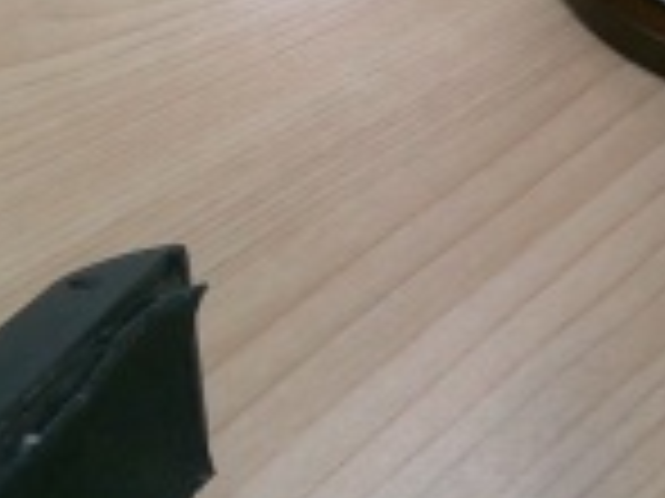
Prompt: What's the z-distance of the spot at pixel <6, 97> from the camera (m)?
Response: 0.23 m.

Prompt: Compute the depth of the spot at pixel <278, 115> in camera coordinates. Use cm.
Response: 22 cm.

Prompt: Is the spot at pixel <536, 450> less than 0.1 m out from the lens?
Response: No.

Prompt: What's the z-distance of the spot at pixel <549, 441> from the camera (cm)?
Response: 17 cm.

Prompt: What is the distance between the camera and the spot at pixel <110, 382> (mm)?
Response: 83 mm.

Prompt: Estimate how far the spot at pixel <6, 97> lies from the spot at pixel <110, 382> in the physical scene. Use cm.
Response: 16 cm.

